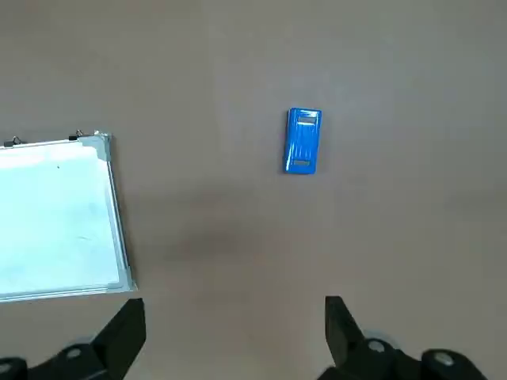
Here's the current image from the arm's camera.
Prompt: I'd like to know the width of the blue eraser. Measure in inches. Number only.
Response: 2.1

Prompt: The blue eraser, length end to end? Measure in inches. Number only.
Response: 4.3

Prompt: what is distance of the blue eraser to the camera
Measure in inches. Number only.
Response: 20.2

